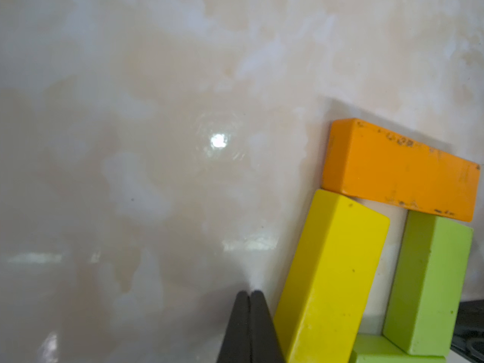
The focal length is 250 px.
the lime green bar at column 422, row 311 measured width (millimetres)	32
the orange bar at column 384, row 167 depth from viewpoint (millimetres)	103
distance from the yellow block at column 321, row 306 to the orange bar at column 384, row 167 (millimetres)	56
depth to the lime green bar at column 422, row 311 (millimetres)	115
